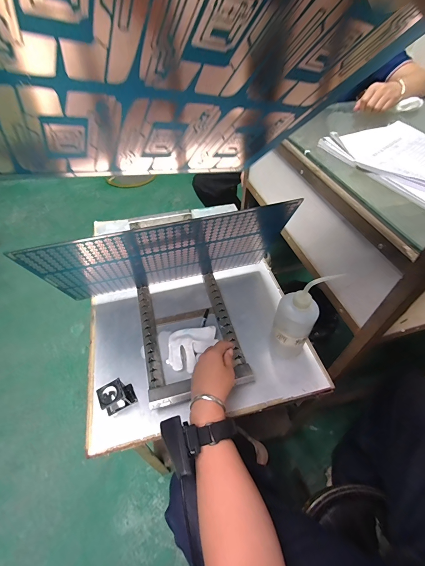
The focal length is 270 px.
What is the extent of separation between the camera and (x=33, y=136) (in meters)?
0.265

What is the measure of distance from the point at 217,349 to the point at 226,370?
0.132 feet

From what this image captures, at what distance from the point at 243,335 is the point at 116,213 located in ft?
4.828

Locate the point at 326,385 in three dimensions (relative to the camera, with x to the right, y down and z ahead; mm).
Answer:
(225, 202, 540)

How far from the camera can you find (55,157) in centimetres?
31.1

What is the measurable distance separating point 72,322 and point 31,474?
0.542 metres

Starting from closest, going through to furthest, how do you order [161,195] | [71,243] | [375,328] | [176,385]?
[71,243]
[375,328]
[176,385]
[161,195]

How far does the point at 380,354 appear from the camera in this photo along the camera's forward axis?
3.371 feet

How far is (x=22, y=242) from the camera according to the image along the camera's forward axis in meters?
1.561

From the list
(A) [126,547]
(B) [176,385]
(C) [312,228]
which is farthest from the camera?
(A) [126,547]

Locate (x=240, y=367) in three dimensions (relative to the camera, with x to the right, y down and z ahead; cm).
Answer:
(5.3, 16.4, 53.1)

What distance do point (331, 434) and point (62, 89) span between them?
1093mm

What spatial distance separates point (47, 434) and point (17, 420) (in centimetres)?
13.1

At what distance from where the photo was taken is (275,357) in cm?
57.5

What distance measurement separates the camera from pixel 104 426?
494mm

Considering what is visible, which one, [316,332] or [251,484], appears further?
[316,332]

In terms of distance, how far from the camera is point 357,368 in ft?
3.471

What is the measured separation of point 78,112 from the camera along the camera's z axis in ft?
0.815

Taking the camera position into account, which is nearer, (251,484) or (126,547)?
(251,484)

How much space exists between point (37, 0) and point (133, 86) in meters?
0.085

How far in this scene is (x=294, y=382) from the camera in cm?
54.4

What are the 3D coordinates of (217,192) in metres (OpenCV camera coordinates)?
(0.023, -0.409, 1.243)

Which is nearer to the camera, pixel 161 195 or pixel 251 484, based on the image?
pixel 251 484
